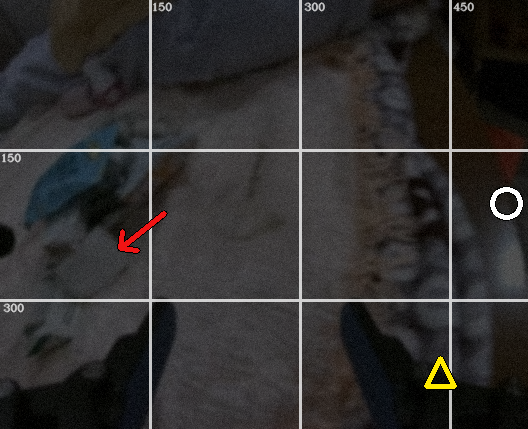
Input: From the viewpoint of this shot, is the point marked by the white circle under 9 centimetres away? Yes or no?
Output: no
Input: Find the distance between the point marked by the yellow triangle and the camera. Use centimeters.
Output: The camera's distance to the point marked by the yellow triangle comes out to 6.8 centimetres.
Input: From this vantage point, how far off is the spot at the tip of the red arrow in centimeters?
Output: The spot at the tip of the red arrow appears at a camera distance of 26.6 centimetres.
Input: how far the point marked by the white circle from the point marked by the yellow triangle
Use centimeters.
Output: The direct distance between the point marked by the white circle and the point marked by the yellow triangle works out to 18.2 centimetres.
